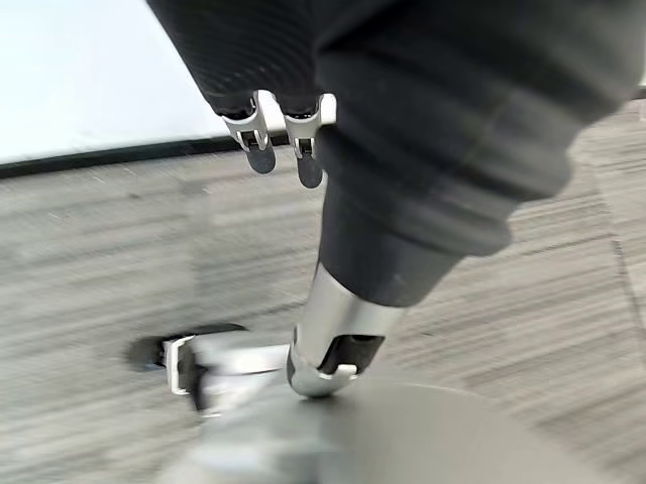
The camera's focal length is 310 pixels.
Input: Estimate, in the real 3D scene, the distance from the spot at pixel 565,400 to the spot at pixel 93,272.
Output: About 908 millimeters
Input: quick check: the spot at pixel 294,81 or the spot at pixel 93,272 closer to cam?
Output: The spot at pixel 294,81
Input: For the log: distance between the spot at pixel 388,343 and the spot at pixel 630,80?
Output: About 571 millimeters
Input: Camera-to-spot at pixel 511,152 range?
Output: About 53 millimeters
